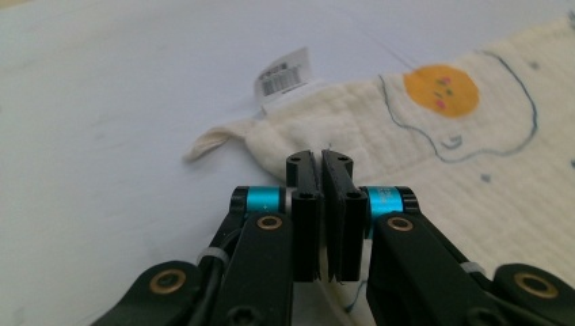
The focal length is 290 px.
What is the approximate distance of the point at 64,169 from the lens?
12.3cm

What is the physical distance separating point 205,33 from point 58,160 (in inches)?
3.94

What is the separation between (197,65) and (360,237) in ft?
0.404

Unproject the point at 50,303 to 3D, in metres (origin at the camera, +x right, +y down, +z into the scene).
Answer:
(-0.078, 0.047, 0.096)

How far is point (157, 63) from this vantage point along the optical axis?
0.157 meters

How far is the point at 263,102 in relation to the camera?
130 millimetres

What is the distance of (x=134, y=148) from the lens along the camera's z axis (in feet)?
0.420

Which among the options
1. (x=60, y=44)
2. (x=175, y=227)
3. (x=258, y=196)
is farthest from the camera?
(x=60, y=44)

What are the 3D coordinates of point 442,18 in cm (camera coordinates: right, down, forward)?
(9.2, -8.4, 17.1)

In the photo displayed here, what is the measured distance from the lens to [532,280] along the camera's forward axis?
0.055 meters

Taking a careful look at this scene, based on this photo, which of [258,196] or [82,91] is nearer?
[258,196]

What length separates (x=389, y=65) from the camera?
0.148 m

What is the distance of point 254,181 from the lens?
0.368 ft

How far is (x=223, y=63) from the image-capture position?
0.511 ft

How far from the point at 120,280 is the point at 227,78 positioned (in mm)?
100

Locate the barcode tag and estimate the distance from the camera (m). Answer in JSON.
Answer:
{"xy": [284, 75], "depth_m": 0.137}

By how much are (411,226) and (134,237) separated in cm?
9.4

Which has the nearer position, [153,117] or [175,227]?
[175,227]
